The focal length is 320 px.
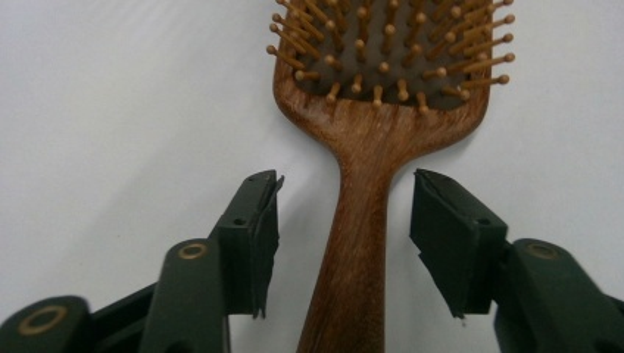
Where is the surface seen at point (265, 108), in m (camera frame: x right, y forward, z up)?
(-0.020, 0.138, 0.030)

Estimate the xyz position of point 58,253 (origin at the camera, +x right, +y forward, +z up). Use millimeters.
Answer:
(-101, 126, -31)

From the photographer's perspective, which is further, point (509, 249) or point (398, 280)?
point (398, 280)

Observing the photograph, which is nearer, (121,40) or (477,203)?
(477,203)

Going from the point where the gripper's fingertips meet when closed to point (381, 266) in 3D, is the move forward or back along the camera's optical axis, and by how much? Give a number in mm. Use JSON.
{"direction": "back", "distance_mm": 25}

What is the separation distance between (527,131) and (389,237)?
71mm

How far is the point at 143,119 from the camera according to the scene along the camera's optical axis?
14.0cm

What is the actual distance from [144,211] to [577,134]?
17.6 centimetres

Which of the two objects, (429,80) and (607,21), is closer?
(429,80)

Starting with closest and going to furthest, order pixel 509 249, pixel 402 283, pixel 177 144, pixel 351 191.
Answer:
pixel 509 249
pixel 351 191
pixel 402 283
pixel 177 144

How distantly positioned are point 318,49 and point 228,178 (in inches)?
2.43

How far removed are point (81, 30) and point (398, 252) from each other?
0.594 feet

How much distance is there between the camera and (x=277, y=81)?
108mm

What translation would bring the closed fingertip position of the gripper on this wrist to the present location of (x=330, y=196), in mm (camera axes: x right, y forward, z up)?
(-3, 12, 0)

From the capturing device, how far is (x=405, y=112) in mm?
100

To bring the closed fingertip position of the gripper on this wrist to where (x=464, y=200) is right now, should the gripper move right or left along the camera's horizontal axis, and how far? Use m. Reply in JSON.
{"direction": "right", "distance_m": 0.027}

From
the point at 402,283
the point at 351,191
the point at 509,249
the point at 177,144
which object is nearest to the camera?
the point at 509,249

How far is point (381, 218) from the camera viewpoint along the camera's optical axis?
92 mm

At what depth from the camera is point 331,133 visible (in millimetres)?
101

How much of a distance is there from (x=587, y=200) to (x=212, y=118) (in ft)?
0.497

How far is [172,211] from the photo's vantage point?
12.8cm

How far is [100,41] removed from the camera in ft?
0.505

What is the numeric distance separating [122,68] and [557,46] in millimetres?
195

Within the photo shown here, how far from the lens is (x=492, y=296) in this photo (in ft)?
0.232

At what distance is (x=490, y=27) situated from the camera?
93mm

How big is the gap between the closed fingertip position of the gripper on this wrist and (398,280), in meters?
0.037

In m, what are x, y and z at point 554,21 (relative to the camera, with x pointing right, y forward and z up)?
(0.107, 0.141, 0.069)
